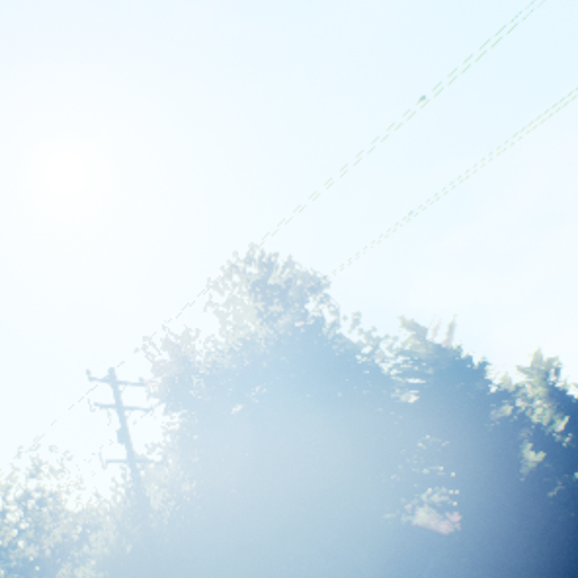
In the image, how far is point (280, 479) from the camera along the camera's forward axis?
17668mm

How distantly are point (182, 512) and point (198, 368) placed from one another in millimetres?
6720

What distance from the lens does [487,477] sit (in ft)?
52.9

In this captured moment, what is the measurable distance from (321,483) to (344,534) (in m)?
1.66

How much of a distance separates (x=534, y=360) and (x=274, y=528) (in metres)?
14.0

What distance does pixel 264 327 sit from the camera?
700 inches

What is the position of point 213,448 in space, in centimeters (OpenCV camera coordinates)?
(-201, 431, 1585)

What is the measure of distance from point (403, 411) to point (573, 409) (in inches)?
340

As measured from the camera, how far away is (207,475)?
15152 mm

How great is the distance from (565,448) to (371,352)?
6.00m

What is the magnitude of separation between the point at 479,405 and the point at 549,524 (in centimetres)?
327

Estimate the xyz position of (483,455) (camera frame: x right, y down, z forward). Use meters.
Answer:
(4.54, 4.26, 15.86)

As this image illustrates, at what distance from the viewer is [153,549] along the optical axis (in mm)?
15294

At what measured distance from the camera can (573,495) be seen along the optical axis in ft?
62.3

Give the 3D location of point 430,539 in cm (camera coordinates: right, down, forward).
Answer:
(530, 997, 2441)

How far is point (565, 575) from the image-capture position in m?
14.7

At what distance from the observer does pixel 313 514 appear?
16.8 m

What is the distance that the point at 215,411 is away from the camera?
21573 millimetres
